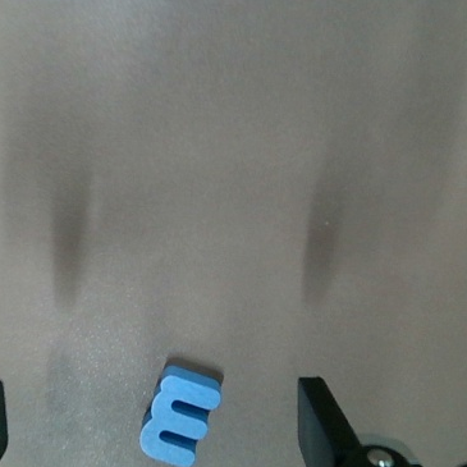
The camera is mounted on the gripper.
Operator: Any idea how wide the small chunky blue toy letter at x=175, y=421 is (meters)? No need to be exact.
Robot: That'd be about 0.02 meters.
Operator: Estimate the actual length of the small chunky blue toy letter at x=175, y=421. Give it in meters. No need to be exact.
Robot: It's about 0.04 meters long.
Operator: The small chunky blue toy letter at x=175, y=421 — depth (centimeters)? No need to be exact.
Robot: The small chunky blue toy letter at x=175, y=421 sits about 19 centimeters away.
